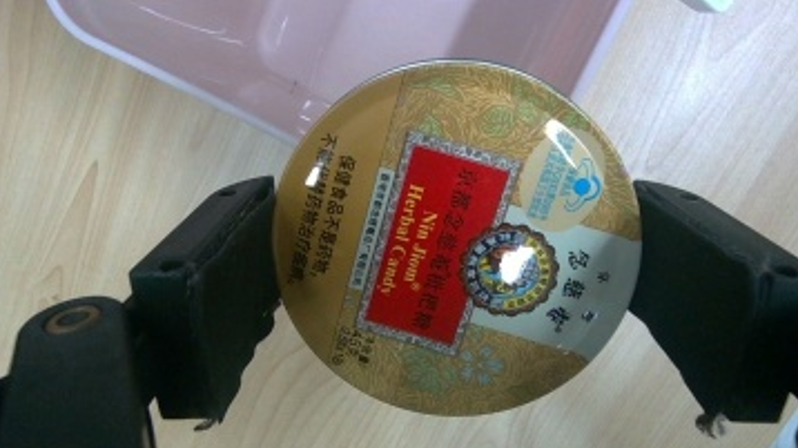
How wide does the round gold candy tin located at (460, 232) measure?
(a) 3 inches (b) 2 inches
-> a
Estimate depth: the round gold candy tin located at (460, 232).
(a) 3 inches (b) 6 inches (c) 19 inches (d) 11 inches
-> a
